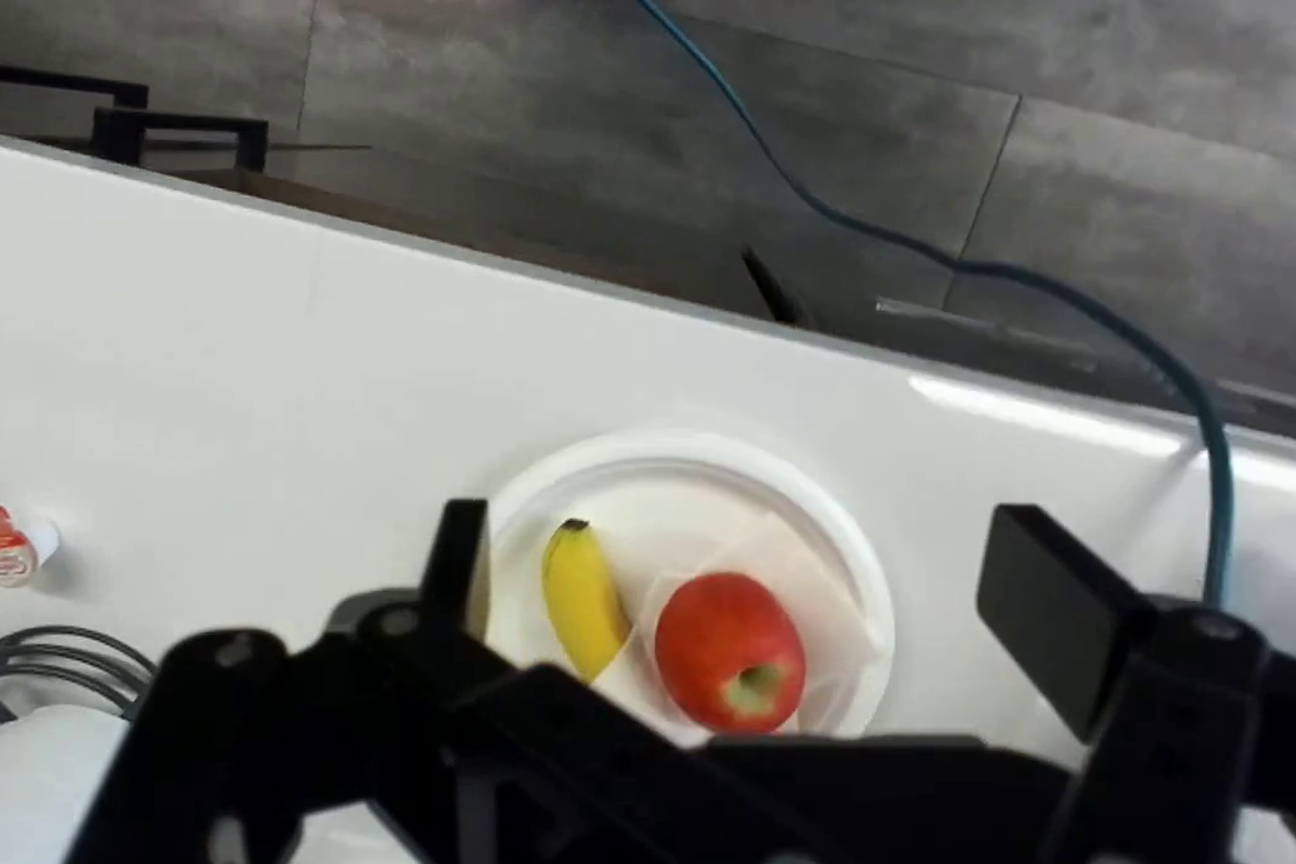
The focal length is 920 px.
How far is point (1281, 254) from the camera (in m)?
1.164
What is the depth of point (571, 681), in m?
0.096
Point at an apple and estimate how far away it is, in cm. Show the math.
Pixel: (723, 646)
Opposite edges: (654, 653), (805, 653)
Size in pixels = 805 - 654 = 151 px
Real size ≈ 6.9 cm
Distance = focal length * real size / size in pixels = 920 * 6.9 / 151 = 42.0 cm
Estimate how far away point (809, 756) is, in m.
0.095
